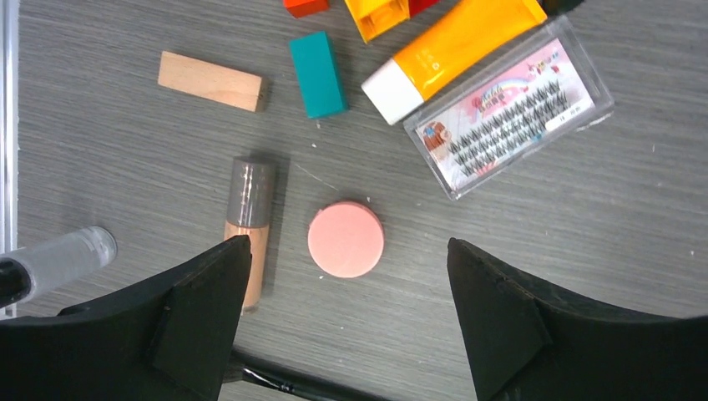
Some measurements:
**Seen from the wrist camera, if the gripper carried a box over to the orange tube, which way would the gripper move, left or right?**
right

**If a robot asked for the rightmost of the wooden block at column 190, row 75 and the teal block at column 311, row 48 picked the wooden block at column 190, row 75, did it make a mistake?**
yes

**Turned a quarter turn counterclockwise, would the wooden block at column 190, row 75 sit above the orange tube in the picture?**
no

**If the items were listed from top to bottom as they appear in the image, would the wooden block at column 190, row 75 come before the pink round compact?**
yes

